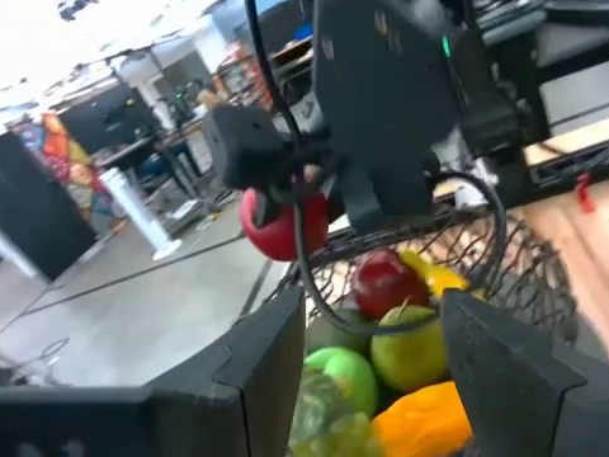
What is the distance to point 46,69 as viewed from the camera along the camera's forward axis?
433.4cm

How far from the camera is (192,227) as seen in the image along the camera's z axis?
4024 millimetres

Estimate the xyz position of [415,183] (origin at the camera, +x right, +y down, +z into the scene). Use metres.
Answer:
(0.068, -0.027, 0.247)

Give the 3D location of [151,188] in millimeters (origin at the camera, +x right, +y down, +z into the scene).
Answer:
(-1467, -385, 4091)

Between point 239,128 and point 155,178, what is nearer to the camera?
point 239,128

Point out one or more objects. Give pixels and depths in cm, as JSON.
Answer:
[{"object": "red apple", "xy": [381, 282], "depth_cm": 42.5}]

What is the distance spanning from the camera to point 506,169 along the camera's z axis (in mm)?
543

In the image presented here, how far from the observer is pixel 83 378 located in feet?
8.53

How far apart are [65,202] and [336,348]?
16.422 ft

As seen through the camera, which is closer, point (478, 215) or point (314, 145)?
point (314, 145)

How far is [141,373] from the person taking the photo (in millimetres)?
2314

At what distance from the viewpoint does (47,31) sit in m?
4.26

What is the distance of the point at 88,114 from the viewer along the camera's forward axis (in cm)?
359.2

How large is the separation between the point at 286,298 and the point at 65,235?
5190mm

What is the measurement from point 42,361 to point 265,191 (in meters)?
3.59

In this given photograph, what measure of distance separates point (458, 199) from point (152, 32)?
490.3 cm

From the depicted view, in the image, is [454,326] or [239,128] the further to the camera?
[239,128]

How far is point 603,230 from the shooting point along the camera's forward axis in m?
0.43
